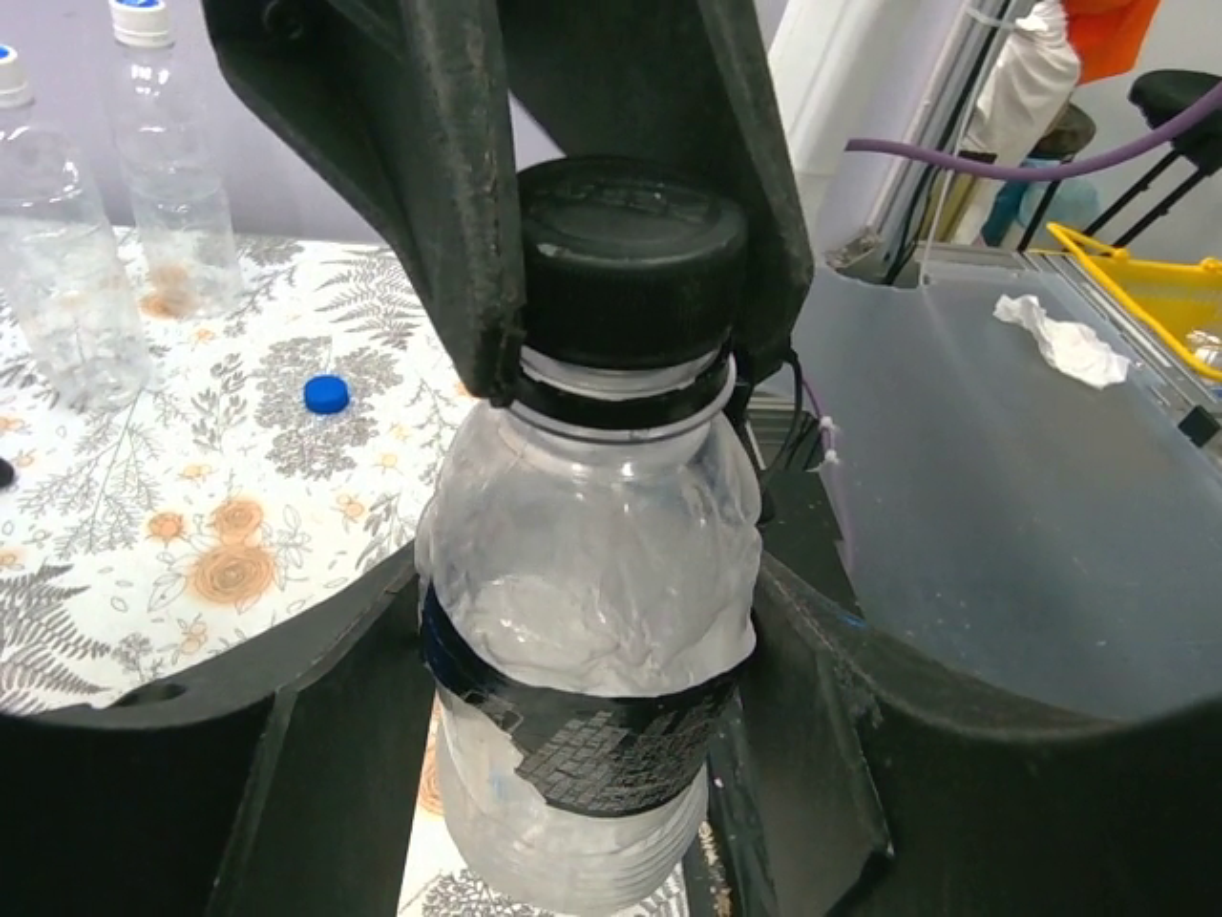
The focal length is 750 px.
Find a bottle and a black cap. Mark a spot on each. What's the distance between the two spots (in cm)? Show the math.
Bottle: pixel (587, 539), depth ≈ 9.5 cm
Black cap: pixel (634, 249), depth ≈ 7.7 cm
Difference in the image plane ≈ 3.2 cm
Depth difference = 9.5 - 7.7 = 1.8 cm
Distance = √(difference in the image plane² + depth difference²) = √(3.2² + 1.8²) = 3.7 cm
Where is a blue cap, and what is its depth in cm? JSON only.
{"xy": [325, 392], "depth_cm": 52.0}
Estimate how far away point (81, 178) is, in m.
0.42
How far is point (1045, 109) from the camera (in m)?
1.17
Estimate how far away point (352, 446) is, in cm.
50.2
